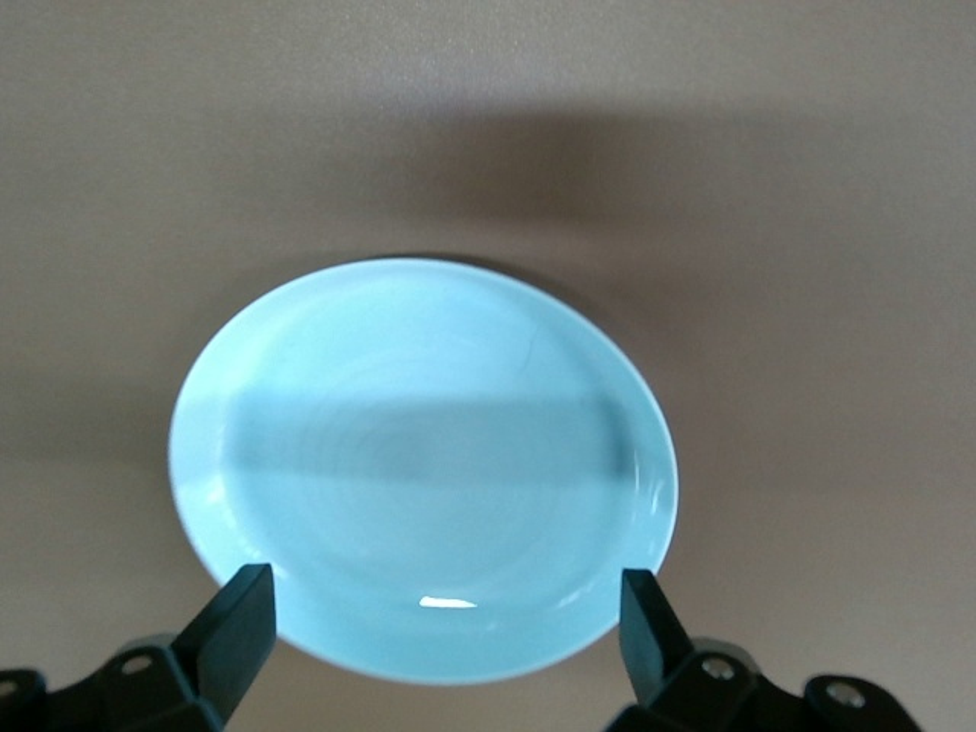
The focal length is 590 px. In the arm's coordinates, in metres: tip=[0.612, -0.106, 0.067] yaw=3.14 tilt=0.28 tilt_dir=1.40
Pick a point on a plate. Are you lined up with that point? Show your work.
Plate: at (420, 465)
Spot straight below the gripper: (470, 454)
Gap right in the picture ≈ -0.020 m
Gap up in the picture ≈ -0.005 m
Picture right, in the arm's axes = (cos(yaw), sin(yaw)) = (cos(3.14), sin(3.14)) = (-1.000, 0.002)
Picture up, in the arm's axes = (-sin(yaw), cos(yaw)) = (-0.002, -1.000)
Move = gap right * picture right + gap up * picture up = -0.020 * (-1.000, 0.002) + (-0.005) * (-0.002, -1.000) = (0.020, 0.005) m
Target = tip + move = (0.612, -0.106) + (0.020, 0.005) = (0.632, -0.101) m
Distance to move = sqrt(0.020^2 + 0.005^2) = 0.021 m
Lined up (within 0.02 m)? 0.021 >= 0.02, so no
